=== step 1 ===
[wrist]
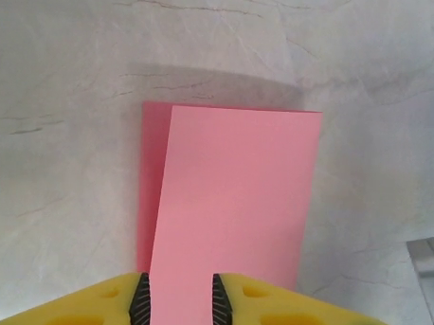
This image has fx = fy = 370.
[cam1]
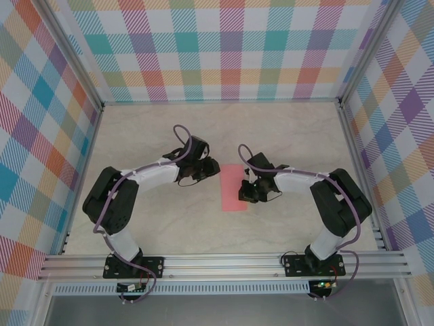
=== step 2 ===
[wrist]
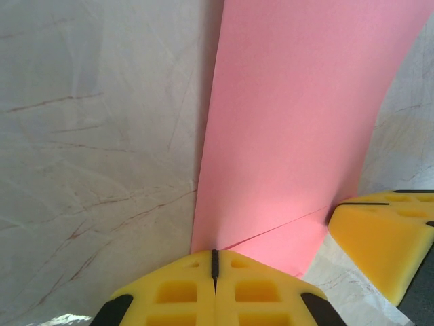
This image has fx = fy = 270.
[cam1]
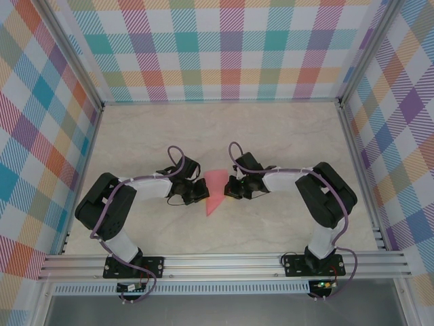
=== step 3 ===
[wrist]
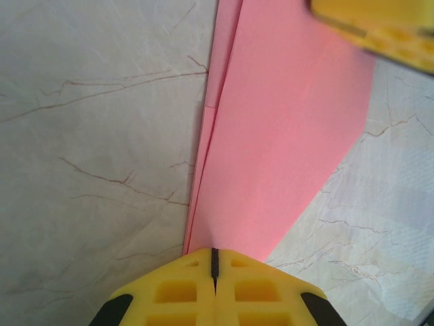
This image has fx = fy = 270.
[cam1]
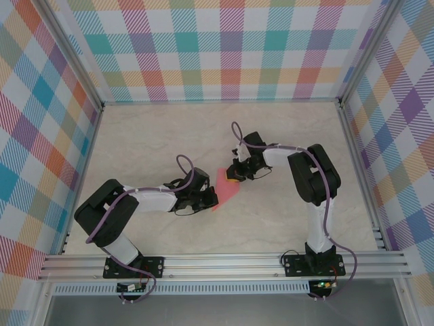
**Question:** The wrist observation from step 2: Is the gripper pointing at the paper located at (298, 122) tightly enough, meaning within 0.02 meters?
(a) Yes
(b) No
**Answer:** b

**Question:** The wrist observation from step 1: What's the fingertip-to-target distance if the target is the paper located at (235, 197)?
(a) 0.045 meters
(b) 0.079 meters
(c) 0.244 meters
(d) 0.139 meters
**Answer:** b

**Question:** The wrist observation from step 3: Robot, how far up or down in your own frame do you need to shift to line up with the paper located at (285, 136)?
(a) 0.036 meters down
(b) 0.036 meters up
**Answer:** b

